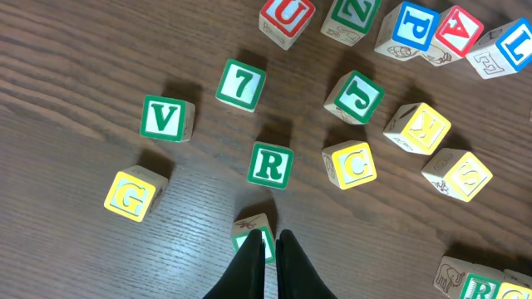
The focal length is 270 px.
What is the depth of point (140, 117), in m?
0.220
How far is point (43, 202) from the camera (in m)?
0.222
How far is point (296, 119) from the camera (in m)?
0.227
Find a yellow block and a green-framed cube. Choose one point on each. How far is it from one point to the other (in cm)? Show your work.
Yellow block: at (355, 170), depth ≈ 20.2 cm
Green-framed cube: at (243, 80), depth ≈ 19.3 cm
Offset across the image ≈ 10.6 cm
Depth offset = 20.2 − 19.3 = 0.9 cm
Distance = √(offset across the image² + depth offset²) = √(10.6² + 0.9²) = 10.6 cm
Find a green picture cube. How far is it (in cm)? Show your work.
Position in the image: (167, 121)
Opposite edges: (142, 115), (193, 123)
Span in pixels = √((193 − 142)² + (123 − 115)²) = 52 px
Real span ≈ 3.6 cm
Depth = focal length × real span ÷ span in pixels = 270 × 3.6 ÷ 52 = 18.7 cm
